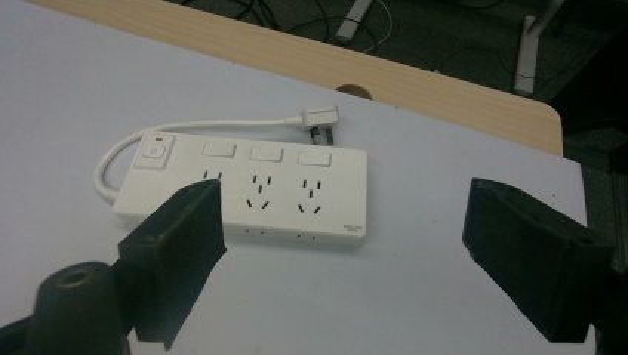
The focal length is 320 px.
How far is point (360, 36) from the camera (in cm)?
135.7
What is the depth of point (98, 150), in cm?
32.5
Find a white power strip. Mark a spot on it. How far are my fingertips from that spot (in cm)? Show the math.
Where the fingertips would meet: pixel (338, 195), depth ≈ 11.2 cm
White power strip: pixel (294, 185), depth ≈ 28.2 cm
Forward = object depth - fingertip depth = 28.2 - 11.2 = 17.0 cm
Right of the fingertips ≈ -2.6 cm
Down from the fingertips ≈ 0.1 cm
Straight-line distance = sqrt(forward^2 + right^2 + down^2) = sqrt(17.0^2 + (-2.6)^2 + 0.1^2) = 17.2 cm
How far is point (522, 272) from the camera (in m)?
0.075
